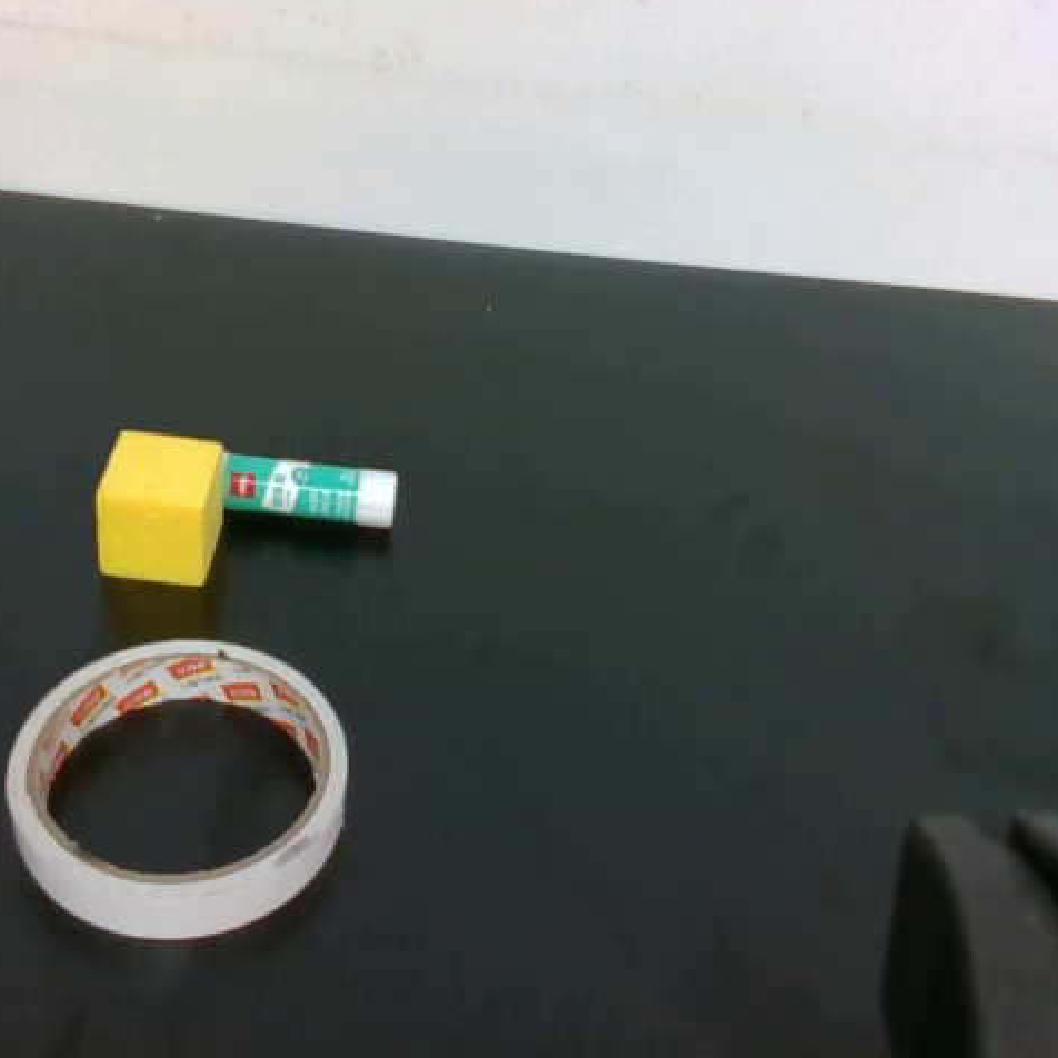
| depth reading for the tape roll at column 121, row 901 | 35.1 cm |
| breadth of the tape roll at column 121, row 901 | 9.0 cm |
